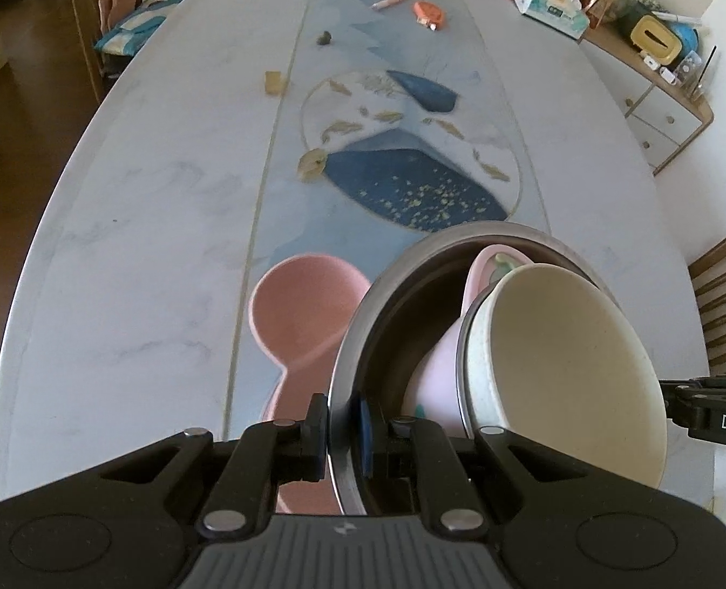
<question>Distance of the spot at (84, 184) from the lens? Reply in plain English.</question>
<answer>Approximately 287 mm.</answer>
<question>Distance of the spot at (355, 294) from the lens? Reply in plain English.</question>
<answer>Approximately 242 mm.</answer>
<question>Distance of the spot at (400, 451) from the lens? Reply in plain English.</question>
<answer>Approximately 96 mm.</answer>
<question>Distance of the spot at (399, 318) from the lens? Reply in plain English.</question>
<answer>Approximately 157 mm.</answer>
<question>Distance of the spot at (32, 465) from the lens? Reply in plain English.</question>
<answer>Approximately 191 mm.</answer>
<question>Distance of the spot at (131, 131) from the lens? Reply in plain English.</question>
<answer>Approximately 322 mm.</answer>
